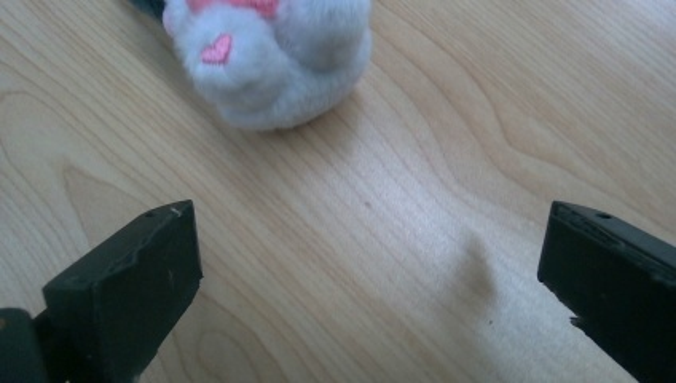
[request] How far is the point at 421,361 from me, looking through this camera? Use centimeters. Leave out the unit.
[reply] 10.8
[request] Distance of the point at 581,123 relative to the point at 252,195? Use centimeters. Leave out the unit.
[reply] 12.5
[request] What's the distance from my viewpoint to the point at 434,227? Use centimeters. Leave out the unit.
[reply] 11.9
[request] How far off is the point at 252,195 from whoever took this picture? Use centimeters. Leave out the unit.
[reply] 12.2
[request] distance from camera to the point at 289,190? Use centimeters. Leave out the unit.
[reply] 12.2
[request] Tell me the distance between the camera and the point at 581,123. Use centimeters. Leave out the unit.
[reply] 13.0
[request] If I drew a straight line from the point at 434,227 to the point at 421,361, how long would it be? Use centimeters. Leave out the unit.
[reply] 4.3
